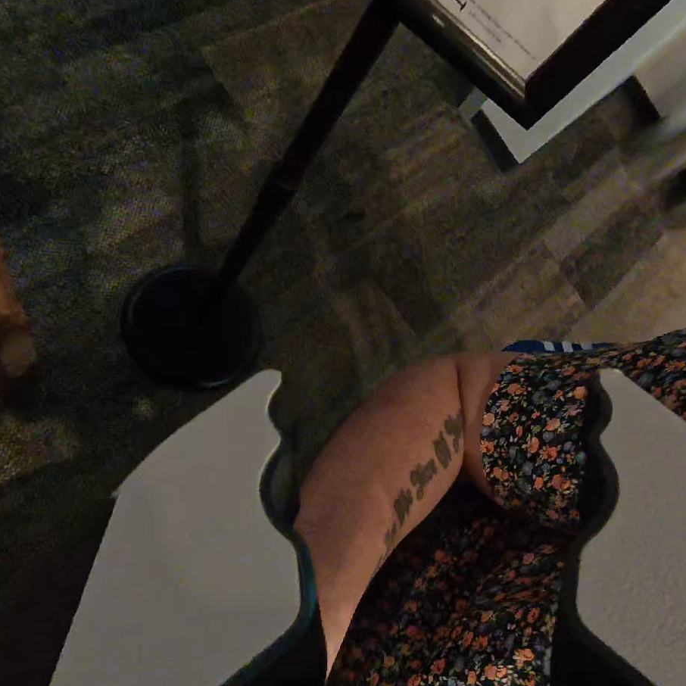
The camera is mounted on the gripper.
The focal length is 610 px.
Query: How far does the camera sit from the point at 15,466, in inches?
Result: 42.7 inches
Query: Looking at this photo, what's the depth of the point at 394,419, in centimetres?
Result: 39.6 centimetres
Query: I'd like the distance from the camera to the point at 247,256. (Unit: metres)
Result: 0.893 metres
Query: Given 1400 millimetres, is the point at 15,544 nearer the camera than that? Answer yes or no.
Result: yes
